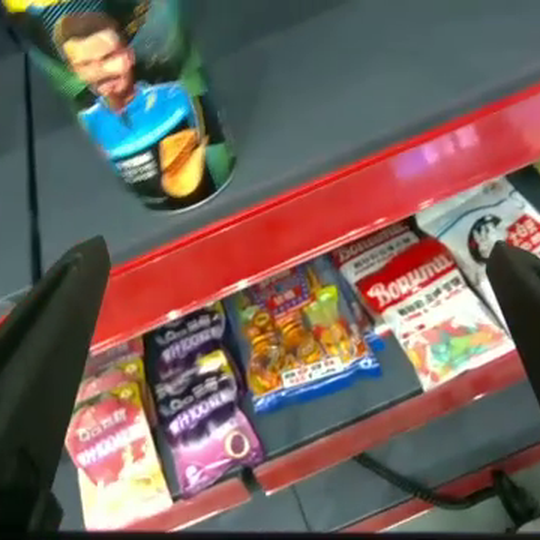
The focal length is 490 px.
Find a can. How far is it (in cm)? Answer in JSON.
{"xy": [113, 53], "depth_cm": 19.4}
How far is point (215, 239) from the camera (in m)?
0.26
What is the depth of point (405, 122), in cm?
25.8
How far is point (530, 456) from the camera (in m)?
0.92
